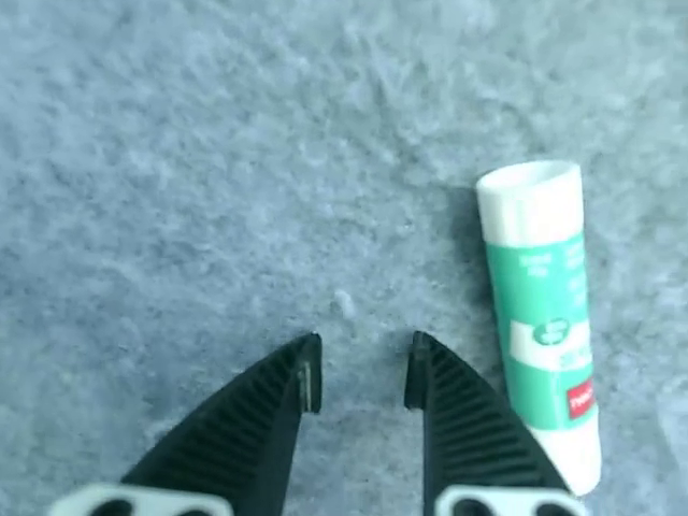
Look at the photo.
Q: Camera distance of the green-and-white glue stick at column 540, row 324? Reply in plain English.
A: 105 millimetres from the camera.
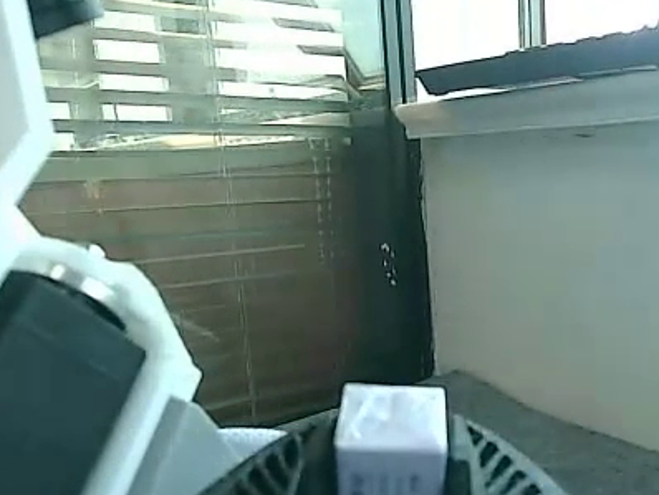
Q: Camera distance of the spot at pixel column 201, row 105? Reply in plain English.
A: 659 millimetres from the camera.
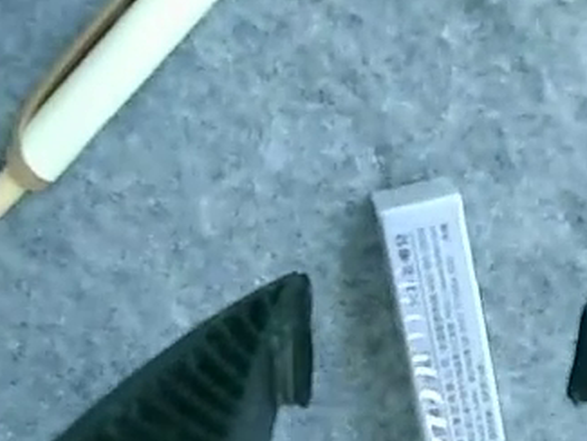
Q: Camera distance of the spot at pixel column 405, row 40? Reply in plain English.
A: 153 millimetres from the camera.
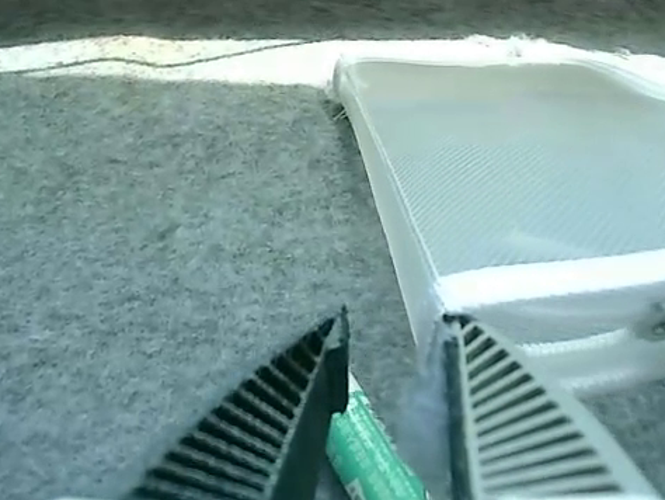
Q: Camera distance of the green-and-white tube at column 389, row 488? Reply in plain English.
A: 176 millimetres from the camera.
